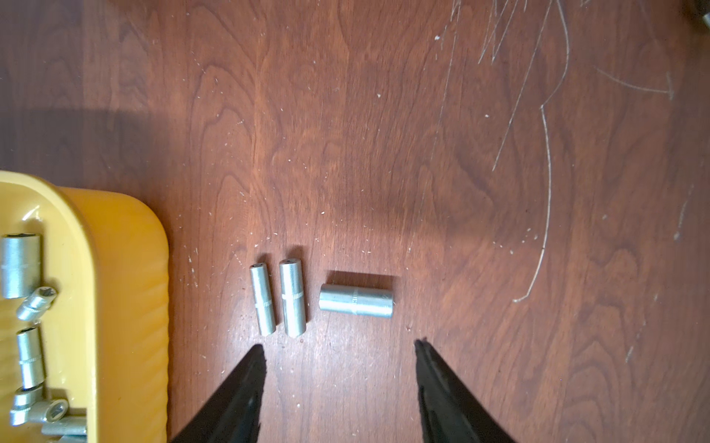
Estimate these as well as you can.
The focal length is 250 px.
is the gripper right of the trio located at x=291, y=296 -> Yep
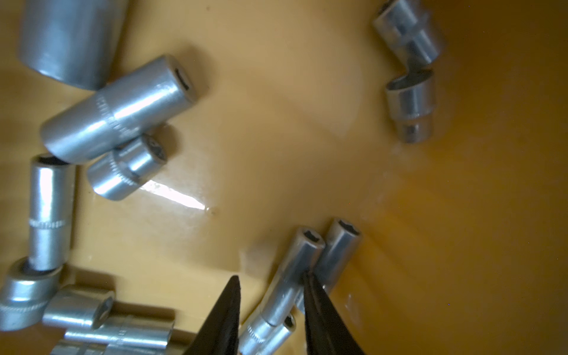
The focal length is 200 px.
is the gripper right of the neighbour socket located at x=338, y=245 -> Nope
